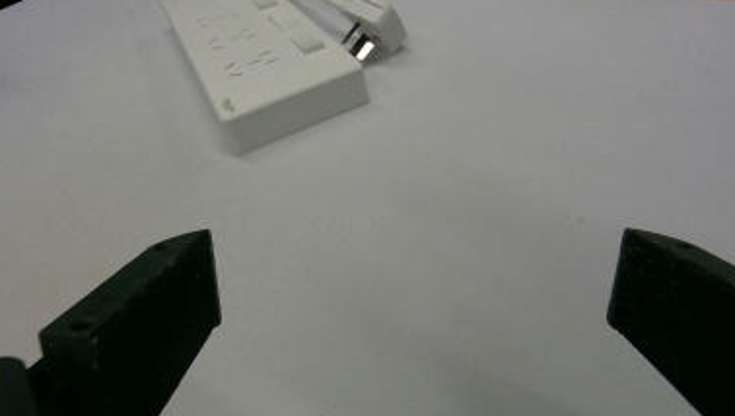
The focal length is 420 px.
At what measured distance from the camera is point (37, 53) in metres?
0.385

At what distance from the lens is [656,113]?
0.218 metres

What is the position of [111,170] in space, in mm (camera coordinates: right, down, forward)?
(-149, -22, 248)

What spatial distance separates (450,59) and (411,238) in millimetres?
153

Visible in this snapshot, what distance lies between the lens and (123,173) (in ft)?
0.803

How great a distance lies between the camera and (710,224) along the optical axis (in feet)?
0.548

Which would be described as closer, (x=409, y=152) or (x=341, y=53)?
(x=409, y=152)

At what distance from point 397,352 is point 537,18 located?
0.881ft

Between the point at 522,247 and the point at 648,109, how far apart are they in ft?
0.390

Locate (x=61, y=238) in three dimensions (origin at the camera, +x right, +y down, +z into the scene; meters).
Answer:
(-0.155, 0.015, 0.215)

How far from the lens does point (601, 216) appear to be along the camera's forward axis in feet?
0.583

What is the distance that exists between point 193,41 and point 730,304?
0.321m

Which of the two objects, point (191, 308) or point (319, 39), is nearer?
point (191, 308)

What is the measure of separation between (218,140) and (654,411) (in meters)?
0.241

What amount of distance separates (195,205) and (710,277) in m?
0.208

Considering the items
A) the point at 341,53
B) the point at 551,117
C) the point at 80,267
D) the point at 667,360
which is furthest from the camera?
the point at 341,53

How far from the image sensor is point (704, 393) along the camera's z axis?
71mm

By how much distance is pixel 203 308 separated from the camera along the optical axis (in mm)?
86

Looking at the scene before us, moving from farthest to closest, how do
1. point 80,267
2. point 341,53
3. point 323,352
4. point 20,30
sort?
point 20,30 → point 341,53 → point 80,267 → point 323,352

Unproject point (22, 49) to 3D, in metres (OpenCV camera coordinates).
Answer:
(-0.317, -0.146, 0.394)

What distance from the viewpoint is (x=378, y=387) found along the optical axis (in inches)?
5.60

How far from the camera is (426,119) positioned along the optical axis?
0.240 meters

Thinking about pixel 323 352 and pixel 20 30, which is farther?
pixel 20 30
